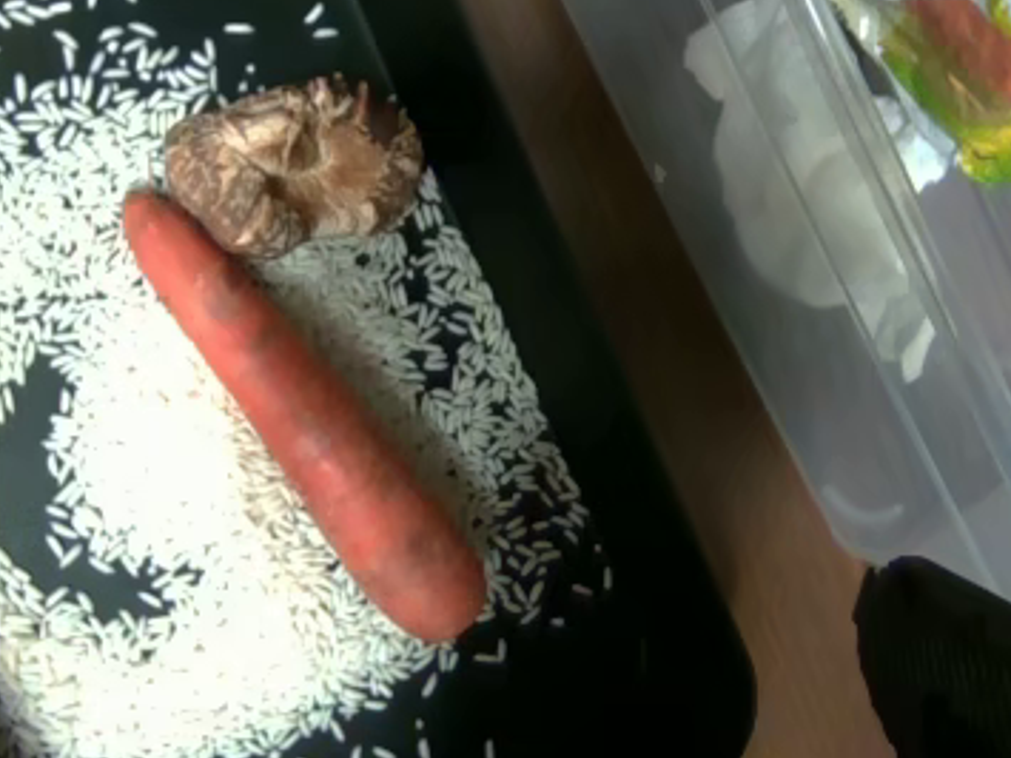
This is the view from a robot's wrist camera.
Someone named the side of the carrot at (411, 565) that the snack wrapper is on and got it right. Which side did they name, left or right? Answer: Right.
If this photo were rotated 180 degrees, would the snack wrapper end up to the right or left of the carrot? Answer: Left.
